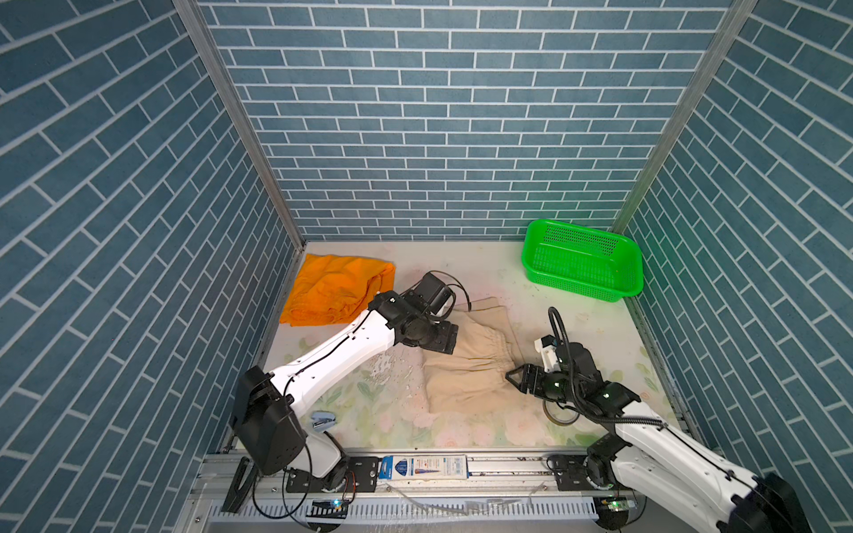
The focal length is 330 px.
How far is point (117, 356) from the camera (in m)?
0.566
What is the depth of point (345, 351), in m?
0.482
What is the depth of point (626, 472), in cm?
60.9
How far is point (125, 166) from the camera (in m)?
0.587
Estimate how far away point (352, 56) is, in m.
0.803
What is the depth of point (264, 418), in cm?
40.6
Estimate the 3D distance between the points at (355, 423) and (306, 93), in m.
0.878
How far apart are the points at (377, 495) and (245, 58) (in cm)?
108.8
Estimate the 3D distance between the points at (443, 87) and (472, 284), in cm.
59.8
